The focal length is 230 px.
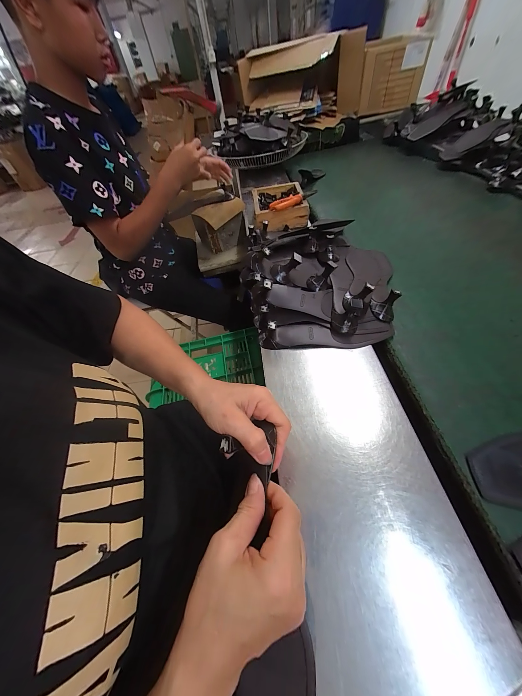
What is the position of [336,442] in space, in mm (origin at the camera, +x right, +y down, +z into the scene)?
(105, 131, 332)

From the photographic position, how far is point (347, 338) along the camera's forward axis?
42.6cm

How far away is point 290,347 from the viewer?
43.6 cm

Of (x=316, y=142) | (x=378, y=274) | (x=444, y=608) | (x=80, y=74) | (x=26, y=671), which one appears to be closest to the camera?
(x=26, y=671)

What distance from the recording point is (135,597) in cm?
17.1

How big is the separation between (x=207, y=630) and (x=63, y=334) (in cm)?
26.7

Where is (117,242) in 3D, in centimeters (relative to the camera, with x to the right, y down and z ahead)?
(-40.2, -29.8, 64.4)

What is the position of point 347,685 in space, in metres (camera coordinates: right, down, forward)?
(0.076, 0.297, 0.214)

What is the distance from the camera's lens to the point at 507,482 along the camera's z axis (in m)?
0.298

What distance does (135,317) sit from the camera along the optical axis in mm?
347

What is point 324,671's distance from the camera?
0.718ft

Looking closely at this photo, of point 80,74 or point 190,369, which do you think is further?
point 80,74

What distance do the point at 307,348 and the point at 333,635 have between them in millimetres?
344

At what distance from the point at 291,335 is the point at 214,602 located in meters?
0.356

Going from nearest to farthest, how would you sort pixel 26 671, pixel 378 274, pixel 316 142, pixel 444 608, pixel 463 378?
pixel 26 671, pixel 444 608, pixel 463 378, pixel 378 274, pixel 316 142

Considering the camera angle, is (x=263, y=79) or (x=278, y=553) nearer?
(x=278, y=553)

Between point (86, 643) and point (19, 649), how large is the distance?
0.032m

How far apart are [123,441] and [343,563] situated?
26.4cm

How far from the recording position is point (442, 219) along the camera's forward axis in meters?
0.634

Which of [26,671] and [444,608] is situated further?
[444,608]

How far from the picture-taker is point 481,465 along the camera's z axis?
310mm

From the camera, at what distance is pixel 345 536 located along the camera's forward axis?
10.73 inches

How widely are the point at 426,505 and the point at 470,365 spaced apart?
0.259 meters
